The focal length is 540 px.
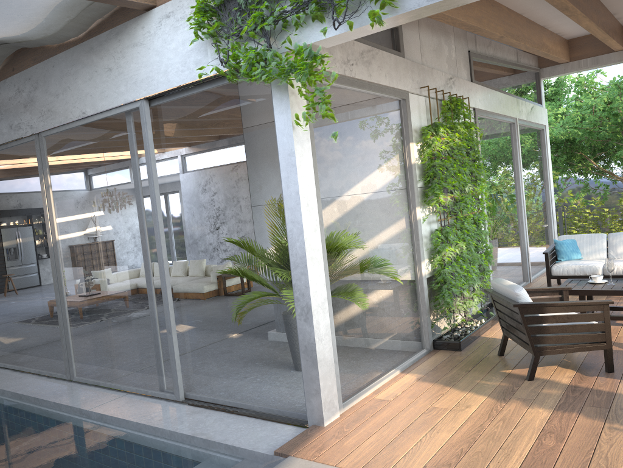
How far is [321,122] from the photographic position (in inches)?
167

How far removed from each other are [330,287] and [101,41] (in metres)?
3.14

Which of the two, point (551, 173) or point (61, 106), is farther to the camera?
point (551, 173)

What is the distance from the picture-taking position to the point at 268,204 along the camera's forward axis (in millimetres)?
4161

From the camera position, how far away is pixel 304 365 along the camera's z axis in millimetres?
3996

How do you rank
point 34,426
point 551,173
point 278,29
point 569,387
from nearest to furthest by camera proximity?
point 278,29
point 569,387
point 34,426
point 551,173

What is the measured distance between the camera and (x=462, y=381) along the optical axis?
459 cm

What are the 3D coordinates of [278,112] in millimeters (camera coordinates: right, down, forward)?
(-235, -875, 3888)

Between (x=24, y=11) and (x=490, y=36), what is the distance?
4.92 m

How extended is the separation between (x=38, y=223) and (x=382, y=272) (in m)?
3.91

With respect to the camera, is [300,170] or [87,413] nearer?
[300,170]

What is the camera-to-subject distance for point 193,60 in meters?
4.33

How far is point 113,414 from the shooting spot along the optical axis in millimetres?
4765

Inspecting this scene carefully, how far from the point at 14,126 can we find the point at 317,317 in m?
4.41

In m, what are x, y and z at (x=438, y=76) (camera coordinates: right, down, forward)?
(1.44, -1.77, 6.08)

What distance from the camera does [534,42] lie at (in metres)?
7.73

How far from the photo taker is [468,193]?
632 centimetres

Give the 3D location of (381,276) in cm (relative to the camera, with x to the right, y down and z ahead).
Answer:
(63, 38, 487)

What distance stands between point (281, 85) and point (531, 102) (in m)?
7.08

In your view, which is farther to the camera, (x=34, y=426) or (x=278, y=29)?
(x=34, y=426)

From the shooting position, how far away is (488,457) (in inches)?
128

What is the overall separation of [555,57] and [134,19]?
282 inches

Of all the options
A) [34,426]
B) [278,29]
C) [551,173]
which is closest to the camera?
[278,29]
